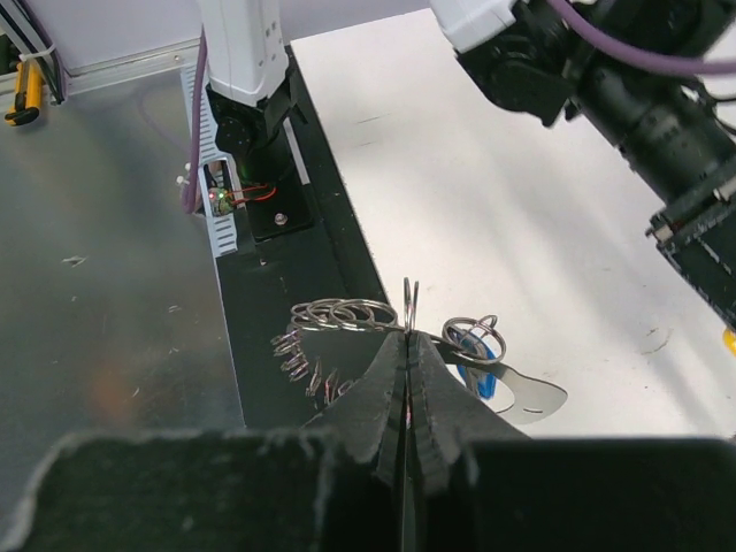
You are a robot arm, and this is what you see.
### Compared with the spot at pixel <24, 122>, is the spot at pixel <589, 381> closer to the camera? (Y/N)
Y

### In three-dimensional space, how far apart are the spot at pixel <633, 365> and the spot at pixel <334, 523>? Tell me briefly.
Estimated: 0.490 m.

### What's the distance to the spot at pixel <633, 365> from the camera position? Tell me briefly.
It's 0.449 m away.

